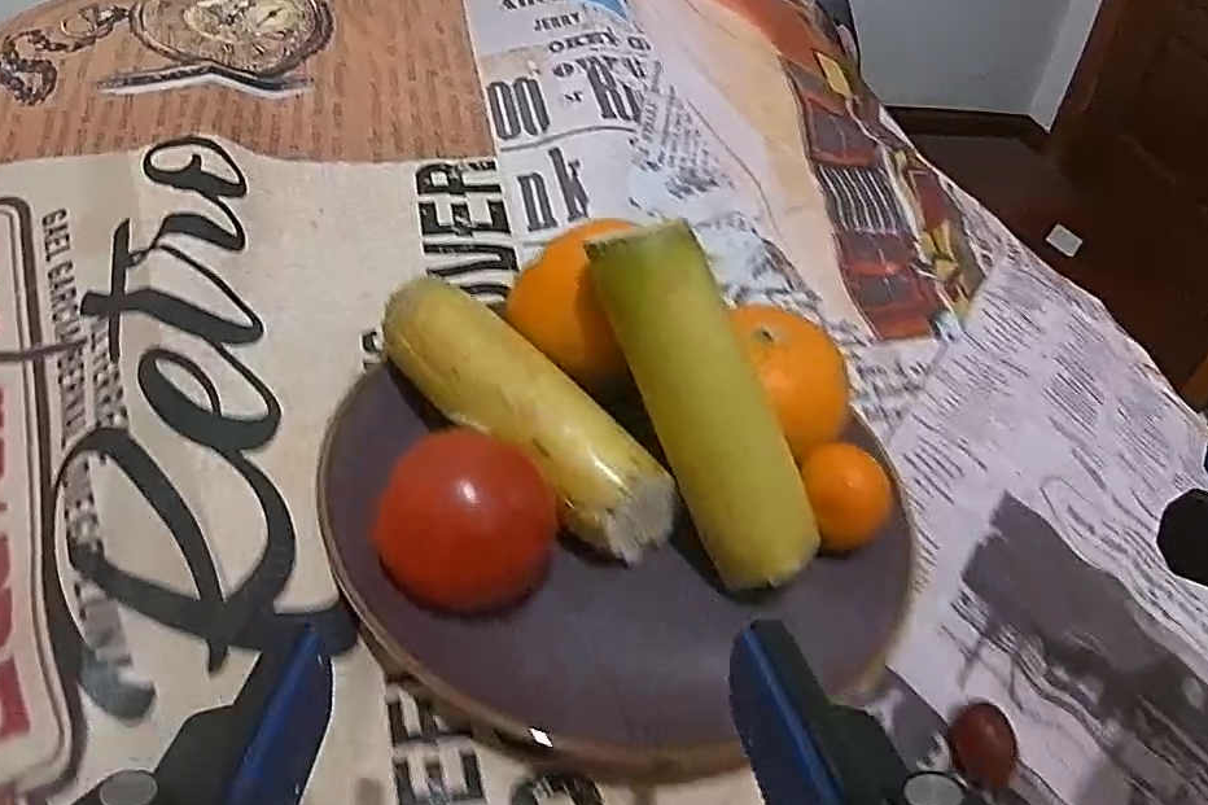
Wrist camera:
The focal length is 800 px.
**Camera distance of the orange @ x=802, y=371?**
Approx. 25.7 cm

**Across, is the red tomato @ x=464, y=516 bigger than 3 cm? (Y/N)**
Y

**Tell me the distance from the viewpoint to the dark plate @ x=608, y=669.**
Approx. 21.8 cm

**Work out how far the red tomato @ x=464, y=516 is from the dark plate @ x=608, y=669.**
Approx. 6.1 cm

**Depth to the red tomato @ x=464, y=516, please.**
Approx. 20.4 cm

